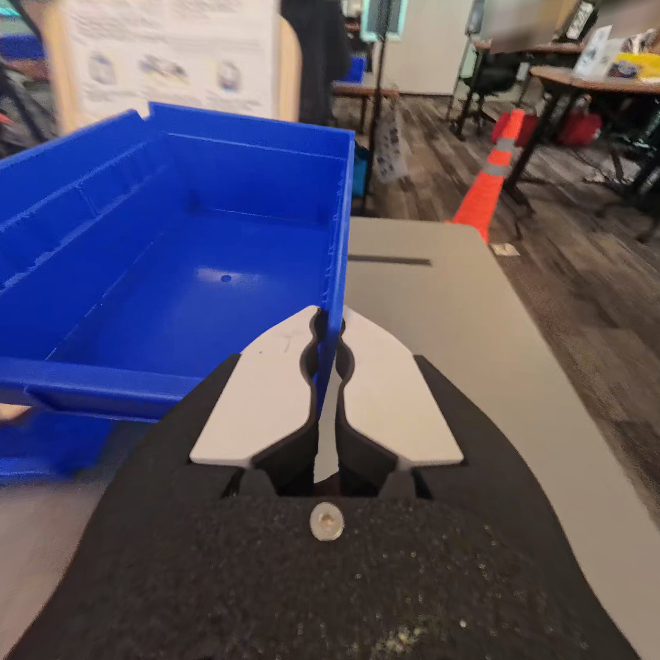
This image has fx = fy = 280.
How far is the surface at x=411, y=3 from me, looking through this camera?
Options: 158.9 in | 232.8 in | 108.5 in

158.9 in

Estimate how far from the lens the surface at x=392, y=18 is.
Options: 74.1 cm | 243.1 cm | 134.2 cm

134.2 cm

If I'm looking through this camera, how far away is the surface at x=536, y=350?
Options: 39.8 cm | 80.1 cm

39.8 cm

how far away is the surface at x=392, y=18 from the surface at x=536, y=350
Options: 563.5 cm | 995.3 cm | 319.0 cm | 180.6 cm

180.6 cm

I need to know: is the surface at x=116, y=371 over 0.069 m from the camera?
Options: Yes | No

Yes

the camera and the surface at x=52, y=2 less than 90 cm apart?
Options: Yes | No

Yes

